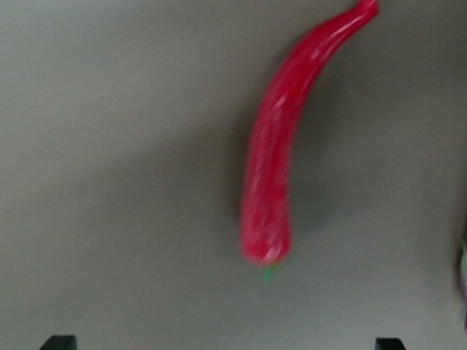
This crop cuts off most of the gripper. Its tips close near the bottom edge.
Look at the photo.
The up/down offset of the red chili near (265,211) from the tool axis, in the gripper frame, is 0.022 m up.
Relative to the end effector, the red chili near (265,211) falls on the right.
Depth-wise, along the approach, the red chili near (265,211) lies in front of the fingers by 0.118 m.
